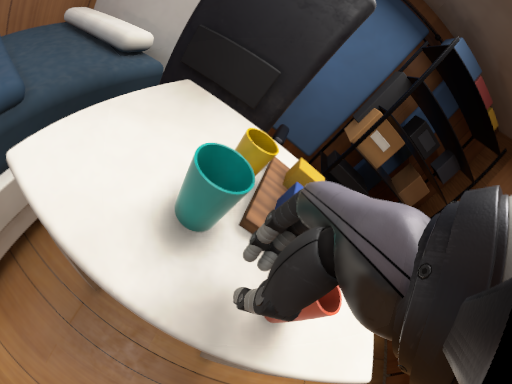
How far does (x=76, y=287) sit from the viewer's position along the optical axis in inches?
21.17

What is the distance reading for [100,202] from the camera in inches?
6.81

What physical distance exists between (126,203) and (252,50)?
1.778 ft

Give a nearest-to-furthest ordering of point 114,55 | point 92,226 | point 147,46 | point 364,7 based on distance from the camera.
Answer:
point 92,226, point 364,7, point 114,55, point 147,46

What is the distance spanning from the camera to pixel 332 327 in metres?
0.246

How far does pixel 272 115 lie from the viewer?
59.4 cm

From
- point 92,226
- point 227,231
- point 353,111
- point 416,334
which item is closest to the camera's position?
point 416,334

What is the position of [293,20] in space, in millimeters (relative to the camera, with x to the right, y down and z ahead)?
(106, -484, 399)

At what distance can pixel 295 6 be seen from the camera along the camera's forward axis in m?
0.370

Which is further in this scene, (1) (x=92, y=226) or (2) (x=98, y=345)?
(2) (x=98, y=345)

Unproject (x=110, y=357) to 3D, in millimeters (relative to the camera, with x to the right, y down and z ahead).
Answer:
(-611, 695, 447)

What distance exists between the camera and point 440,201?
182.6 cm

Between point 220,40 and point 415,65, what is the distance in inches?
85.49

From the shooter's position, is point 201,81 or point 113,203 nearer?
point 113,203

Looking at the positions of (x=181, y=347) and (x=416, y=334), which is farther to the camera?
(x=181, y=347)

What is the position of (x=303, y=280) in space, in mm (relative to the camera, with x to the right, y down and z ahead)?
(19, 36, 73)

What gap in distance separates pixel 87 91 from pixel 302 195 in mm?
829

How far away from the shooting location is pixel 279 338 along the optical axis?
0.195 m

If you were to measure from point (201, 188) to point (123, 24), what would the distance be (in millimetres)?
1164

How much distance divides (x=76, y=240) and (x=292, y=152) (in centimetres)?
235.1

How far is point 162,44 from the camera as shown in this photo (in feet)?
2.860

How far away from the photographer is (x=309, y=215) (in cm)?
9.9

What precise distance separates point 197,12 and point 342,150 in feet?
6.858
